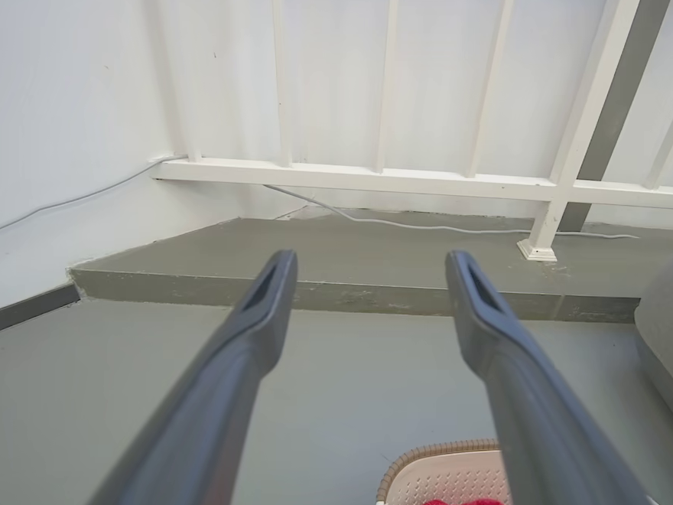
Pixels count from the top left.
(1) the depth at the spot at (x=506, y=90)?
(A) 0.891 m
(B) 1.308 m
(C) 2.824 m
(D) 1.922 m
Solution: A
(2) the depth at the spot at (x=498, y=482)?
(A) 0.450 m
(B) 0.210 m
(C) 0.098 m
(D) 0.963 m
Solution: A
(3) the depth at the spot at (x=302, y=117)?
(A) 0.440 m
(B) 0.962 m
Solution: B
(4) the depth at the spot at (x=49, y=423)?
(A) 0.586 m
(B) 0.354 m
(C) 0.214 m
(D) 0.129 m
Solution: A
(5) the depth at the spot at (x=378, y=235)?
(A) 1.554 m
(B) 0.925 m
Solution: B
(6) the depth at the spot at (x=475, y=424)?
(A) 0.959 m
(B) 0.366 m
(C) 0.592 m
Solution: C
